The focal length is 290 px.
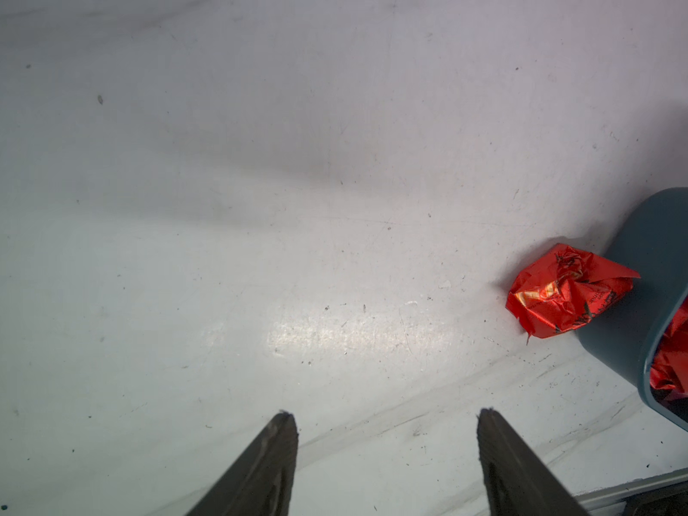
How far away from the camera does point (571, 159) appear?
0.19 metres

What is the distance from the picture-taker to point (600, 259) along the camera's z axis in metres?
0.19

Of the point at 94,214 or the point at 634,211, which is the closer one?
the point at 94,214

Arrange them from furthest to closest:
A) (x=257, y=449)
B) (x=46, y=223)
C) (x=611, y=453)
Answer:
(x=611, y=453) > (x=46, y=223) > (x=257, y=449)

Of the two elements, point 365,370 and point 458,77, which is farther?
point 365,370

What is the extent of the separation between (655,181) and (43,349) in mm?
416

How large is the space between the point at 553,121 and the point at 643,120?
3.30 inches

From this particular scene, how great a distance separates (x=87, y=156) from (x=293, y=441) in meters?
0.14

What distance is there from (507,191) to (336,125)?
0.397 feet

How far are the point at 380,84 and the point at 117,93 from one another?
0.397ft

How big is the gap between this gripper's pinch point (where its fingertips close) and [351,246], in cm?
9.8

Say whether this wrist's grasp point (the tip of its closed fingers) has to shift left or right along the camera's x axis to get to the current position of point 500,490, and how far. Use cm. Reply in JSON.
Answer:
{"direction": "right", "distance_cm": 3.3}

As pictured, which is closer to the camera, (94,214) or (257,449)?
(257,449)

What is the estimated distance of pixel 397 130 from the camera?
16.2 cm

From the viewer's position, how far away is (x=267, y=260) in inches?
6.61

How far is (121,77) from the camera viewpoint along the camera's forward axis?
134mm

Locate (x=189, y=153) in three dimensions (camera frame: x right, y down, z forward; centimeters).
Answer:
(-7.3, -4.7, 14.7)

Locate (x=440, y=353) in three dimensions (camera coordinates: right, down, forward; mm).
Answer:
(73, 67, 213)

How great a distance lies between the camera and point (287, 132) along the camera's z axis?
15.2cm

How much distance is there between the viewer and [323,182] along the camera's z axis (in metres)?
0.16

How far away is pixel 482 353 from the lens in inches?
8.73

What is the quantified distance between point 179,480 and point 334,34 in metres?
0.26

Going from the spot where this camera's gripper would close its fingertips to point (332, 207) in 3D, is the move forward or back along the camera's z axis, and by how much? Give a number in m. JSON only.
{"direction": "forward", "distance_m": 0.072}

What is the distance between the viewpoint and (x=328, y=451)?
21.6cm

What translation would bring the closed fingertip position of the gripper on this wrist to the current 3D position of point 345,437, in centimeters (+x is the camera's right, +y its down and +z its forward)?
(-0.8, 7.5, 12.1)

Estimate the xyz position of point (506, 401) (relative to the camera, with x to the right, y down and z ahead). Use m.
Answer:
(0.145, 0.120, 0.245)

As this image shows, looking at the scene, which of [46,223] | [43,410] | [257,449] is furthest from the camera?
[43,410]
